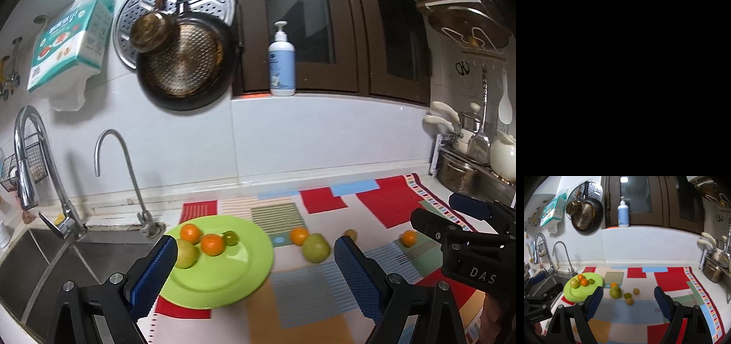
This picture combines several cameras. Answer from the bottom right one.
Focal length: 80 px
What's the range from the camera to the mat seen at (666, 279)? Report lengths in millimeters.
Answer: 385
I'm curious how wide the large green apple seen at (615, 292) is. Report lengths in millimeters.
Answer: 46
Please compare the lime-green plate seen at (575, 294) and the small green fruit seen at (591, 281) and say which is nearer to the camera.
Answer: lime-green plate
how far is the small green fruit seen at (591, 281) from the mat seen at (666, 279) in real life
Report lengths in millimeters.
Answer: 384
